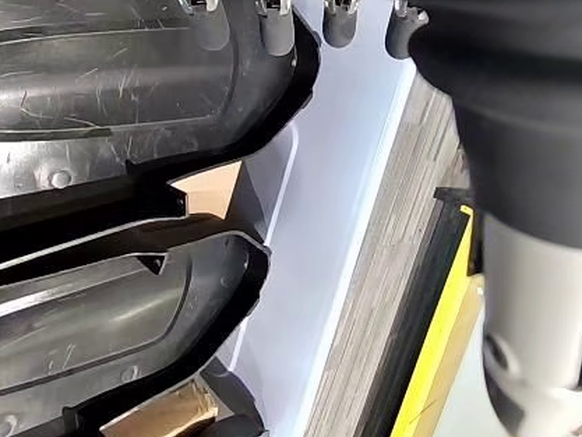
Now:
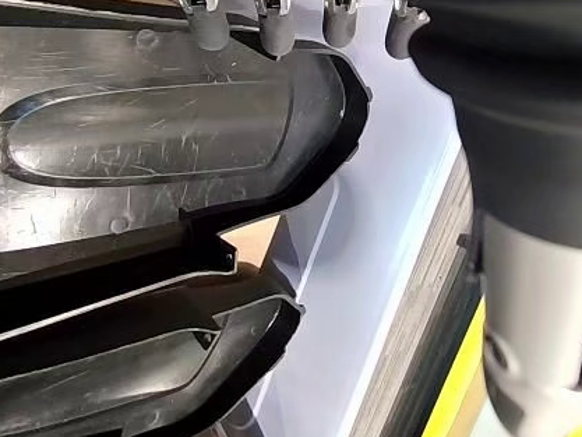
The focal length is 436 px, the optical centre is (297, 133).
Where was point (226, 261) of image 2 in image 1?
[178, 207]
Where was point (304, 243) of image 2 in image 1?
[266, 189]
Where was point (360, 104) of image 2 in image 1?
[309, 50]
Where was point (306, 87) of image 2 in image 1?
[250, 33]
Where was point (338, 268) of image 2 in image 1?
[303, 215]
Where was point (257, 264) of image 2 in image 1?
[221, 215]
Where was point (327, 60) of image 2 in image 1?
hidden
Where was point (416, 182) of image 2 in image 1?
[371, 123]
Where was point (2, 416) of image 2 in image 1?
out of view
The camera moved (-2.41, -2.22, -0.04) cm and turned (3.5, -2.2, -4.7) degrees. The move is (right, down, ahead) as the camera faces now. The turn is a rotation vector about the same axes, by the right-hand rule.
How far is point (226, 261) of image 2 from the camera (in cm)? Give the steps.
Same point in image 1: (178, 207)
Lens distortion: small
Corrected for the turn = (178, 207) rotated by (-3.5, 2.2, 4.7) degrees = (188, 224)
Parallax in x = 188 - 226 = -38 px
Pixels from centre = 188 - 297 = -109 px
Depth = (focal length * move right - pixels from centre * move ahead) / parallax = (436 * (-2.41) - (-109) * (-0.04)) / (-38) = (-1050.76 - 4.36) / (-38) = -1055.12 / (-38) = 27.8 cm
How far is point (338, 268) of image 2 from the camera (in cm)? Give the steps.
Same point in image 1: (303, 215)
Lens distortion: small
Corrected for the turn = (303, 215) rotated by (-3.5, 2.2, 4.7) degrees = (312, 244)
Parallax in x = 312 - 338 = -26 px
Pixels from centre = 312 - 297 = 15 px
Depth = (focal length * move right - pixels from centre * move ahead) / parallax = (436 * (-2.41) - 15 * (-0.04)) / (-26) = (-1050.76 - (-0.6)) / (-26) = -1050.16 / (-26) = 40.4 cm
